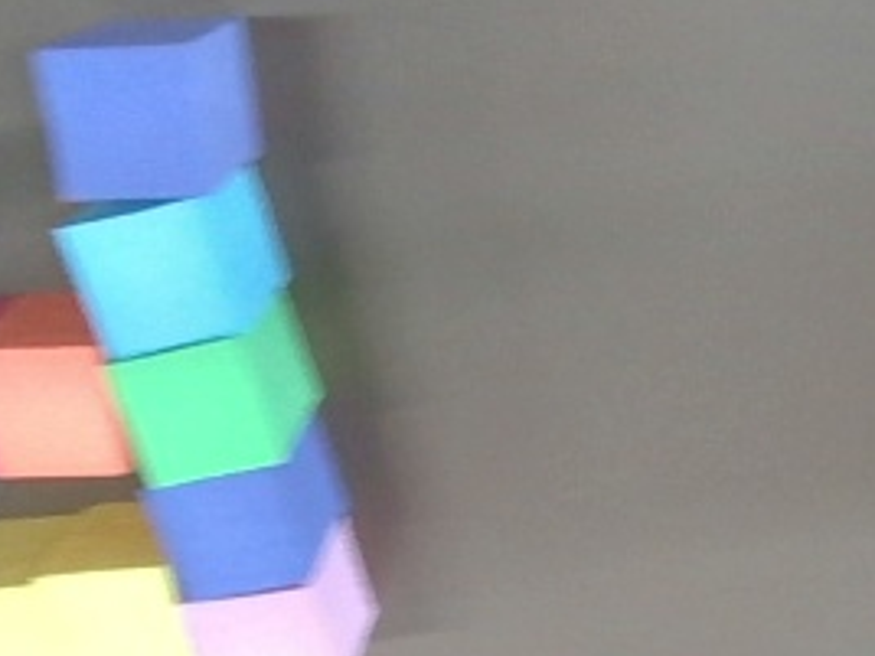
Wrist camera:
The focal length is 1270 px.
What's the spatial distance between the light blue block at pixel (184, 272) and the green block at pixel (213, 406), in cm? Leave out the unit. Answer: 6.0
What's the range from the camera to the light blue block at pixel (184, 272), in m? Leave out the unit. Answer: 0.500
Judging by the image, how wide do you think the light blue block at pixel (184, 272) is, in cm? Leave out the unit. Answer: 5.8
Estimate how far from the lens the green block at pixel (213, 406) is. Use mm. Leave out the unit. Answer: 521
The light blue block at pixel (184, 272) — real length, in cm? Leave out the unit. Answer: 8.6
